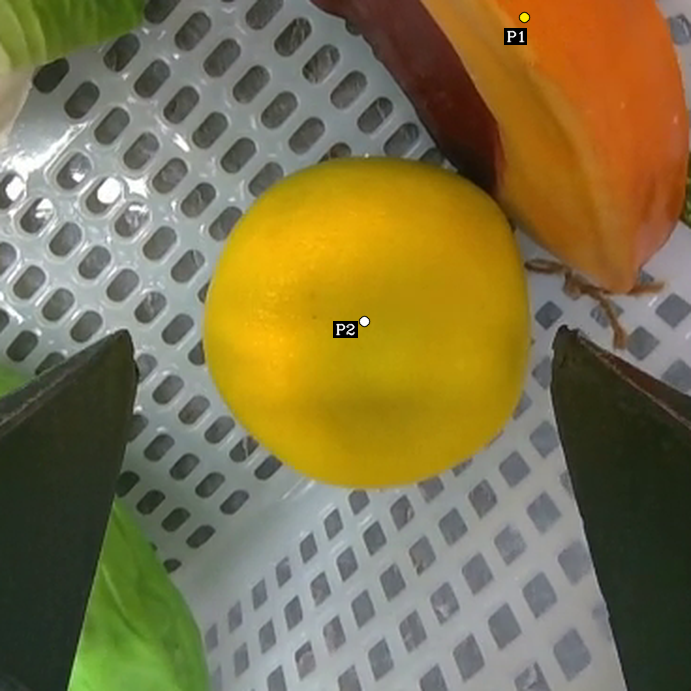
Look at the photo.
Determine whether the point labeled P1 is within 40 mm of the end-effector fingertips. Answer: no
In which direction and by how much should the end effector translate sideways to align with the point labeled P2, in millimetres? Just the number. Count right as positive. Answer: 5
